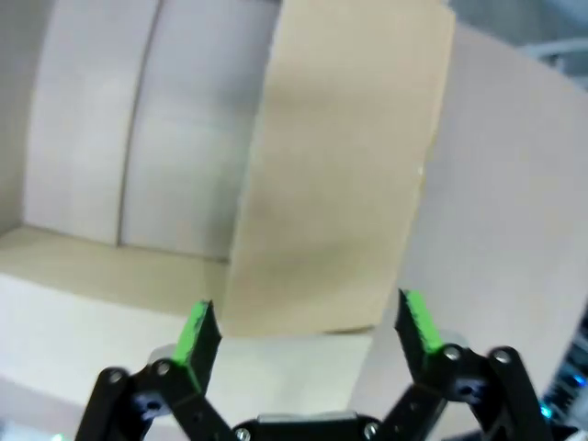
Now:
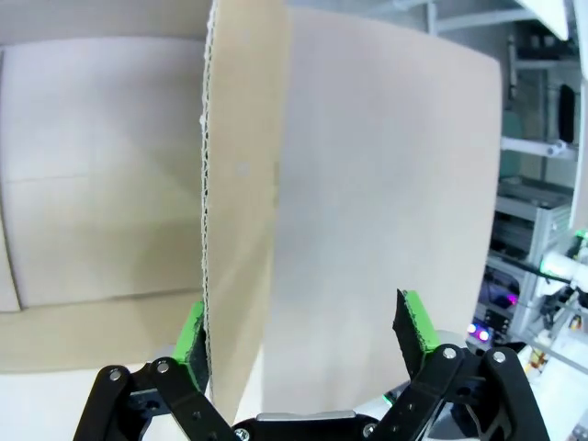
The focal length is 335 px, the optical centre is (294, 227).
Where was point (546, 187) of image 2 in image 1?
out of view
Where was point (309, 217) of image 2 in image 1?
[436, 226]
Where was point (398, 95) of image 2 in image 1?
[534, 128]
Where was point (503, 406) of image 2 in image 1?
on the gripper
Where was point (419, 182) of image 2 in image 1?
[540, 220]
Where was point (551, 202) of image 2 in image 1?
out of view
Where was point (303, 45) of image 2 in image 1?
[458, 58]
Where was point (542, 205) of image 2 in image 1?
out of view
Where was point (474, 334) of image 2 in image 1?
hidden
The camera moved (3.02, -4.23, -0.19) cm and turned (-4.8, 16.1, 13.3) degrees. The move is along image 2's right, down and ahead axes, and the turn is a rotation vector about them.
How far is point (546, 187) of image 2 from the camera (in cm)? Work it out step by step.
In image 1: out of view, so can't triangulate
Depth ≈ 161.5 cm
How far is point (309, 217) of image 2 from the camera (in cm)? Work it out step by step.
In image 1: (436, 226)
Lens distortion: too large to triangulate
Depth ≈ 36.2 cm
